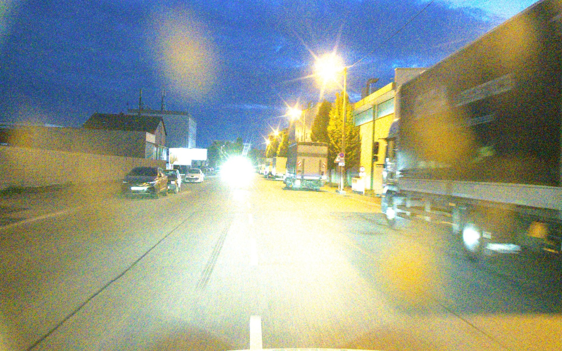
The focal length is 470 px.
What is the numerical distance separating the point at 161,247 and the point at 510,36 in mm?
7181

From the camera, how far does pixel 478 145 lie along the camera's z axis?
835cm

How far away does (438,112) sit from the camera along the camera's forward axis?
10.1 meters

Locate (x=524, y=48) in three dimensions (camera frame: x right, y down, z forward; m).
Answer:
(3.03, -1.50, 5.87)

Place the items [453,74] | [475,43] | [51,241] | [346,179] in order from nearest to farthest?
[475,43]
[453,74]
[51,241]
[346,179]

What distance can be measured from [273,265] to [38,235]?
6.35 metres

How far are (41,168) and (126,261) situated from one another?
20012 mm

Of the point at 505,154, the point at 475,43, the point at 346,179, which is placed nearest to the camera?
the point at 505,154

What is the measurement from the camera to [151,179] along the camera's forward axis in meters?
23.4

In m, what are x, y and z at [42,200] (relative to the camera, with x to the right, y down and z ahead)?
(-9.27, 0.92, 18.57)

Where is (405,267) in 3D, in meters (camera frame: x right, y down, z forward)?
(2.05, 1.45, 7.82)

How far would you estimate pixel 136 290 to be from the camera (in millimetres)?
6158

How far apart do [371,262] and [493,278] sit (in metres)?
1.97

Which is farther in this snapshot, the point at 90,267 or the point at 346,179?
the point at 346,179

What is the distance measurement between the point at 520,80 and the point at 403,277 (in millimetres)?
3283

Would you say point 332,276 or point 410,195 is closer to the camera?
point 332,276

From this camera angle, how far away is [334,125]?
44099mm

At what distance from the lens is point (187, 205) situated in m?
20.1

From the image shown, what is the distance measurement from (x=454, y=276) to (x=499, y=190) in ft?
5.09

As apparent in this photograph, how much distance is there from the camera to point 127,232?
1172cm

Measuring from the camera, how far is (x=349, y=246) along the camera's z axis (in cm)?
1002

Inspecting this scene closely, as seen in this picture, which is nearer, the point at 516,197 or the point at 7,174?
the point at 516,197

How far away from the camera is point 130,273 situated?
7.13 meters
